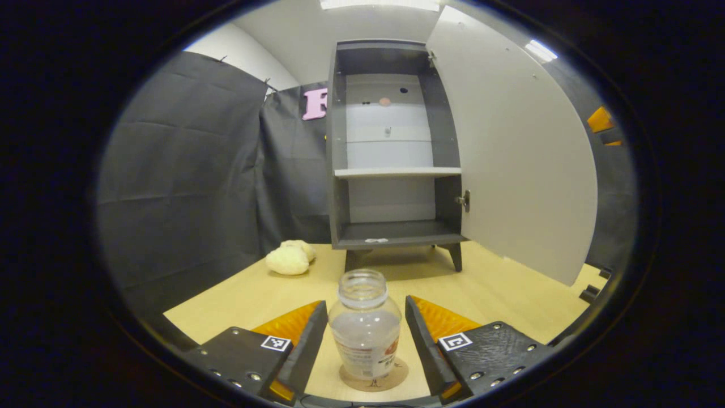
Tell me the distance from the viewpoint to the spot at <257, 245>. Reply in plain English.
40 in from the camera.
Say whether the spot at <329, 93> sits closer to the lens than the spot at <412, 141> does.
Yes
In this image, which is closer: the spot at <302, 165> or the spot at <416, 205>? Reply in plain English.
Closer: the spot at <416, 205>
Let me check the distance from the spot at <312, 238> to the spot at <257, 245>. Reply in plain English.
They're about 15 in apart.
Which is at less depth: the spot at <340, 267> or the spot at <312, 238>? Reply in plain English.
The closer one is the spot at <340, 267>.
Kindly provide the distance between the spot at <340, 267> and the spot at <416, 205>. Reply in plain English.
Straight line: 16 in.
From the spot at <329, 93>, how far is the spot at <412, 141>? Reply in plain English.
Just about 17 in.
